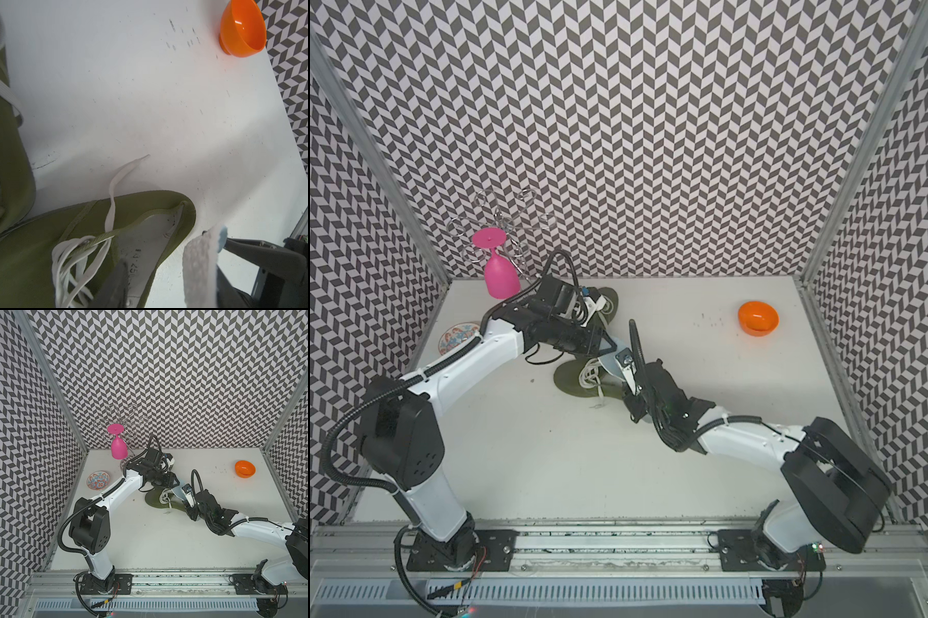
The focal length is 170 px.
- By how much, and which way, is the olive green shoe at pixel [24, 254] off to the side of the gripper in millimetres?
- 122 mm left
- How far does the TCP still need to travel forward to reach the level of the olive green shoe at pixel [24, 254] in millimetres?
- 47 mm
